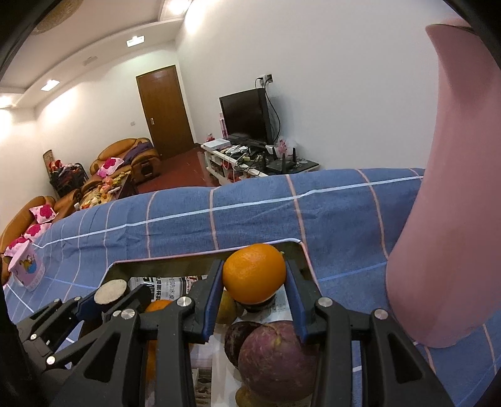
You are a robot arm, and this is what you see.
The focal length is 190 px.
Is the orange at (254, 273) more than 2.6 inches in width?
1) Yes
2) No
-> 2)
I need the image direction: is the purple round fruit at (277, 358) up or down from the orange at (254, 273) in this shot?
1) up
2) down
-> 2)
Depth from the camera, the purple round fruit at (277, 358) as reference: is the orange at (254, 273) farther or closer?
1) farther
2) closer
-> 1)
